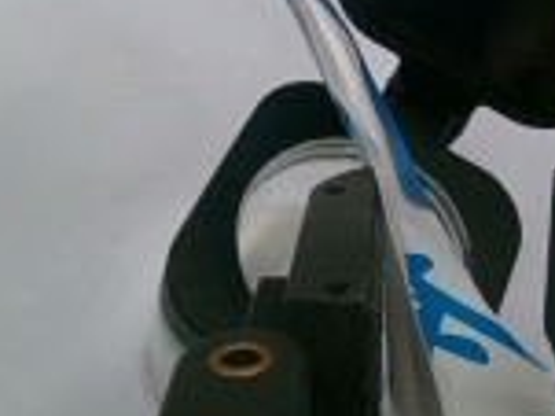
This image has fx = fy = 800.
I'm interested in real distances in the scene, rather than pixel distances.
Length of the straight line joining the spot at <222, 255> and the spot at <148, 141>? 11.0 centimetres.
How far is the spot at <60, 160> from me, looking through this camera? 26.7 centimetres.
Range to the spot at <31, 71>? 27.9 centimetres.
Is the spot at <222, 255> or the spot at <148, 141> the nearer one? The spot at <222, 255>.
